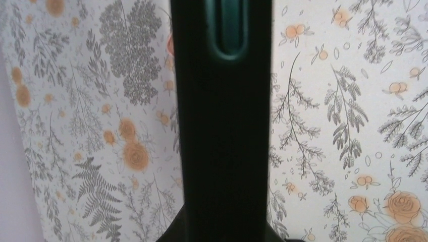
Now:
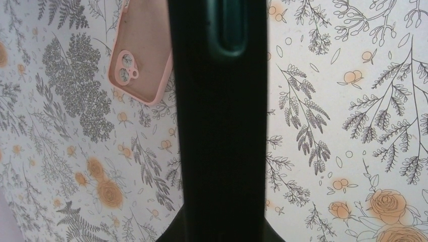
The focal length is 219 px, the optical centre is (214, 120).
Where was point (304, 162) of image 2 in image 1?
[335, 155]
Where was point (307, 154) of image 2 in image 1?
[340, 148]
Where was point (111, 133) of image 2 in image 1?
[153, 99]
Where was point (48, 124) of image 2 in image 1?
[88, 79]
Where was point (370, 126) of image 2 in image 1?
[403, 134]
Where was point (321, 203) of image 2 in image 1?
[342, 195]
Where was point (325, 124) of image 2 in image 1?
[362, 125]
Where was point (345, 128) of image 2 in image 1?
[380, 132]
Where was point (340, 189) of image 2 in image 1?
[363, 185]
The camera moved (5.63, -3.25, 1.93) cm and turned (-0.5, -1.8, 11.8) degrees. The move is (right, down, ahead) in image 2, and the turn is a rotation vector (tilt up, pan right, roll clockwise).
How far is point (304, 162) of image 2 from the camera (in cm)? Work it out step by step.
Match in image 1: (335, 155)
Lens distortion: small
Without the rotation = (335, 155) rotated by (0.5, 1.8, -11.8) degrees = (349, 127)
Parallax in x = 349 - 304 = 45 px
Pixels from centre = 349 - 214 = 135 px
Depth = (focal length * move right - pixels from centre * move ahead) / parallax = (219 * 5.63 - 135 * 1.93) / 45 = (1232.97 - 260.55) / 45 = 972.42 / 45 = 21.6 cm
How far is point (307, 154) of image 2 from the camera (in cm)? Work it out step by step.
Match in image 1: (340, 148)
Lens distortion: small
Without the rotation = (340, 148) rotated by (0.5, 1.8, -11.8) degrees = (352, 119)
Parallax in x = 352 - 307 = 45 px
Pixels from centre = 352 - 214 = 138 px
Depth = (focal length * move right - pixels from centre * move ahead) / parallax = (219 * 5.63 - 138 * 1.93) / 45 = (1232.97 - 266.34) / 45 = 966.63 / 45 = 21.5 cm
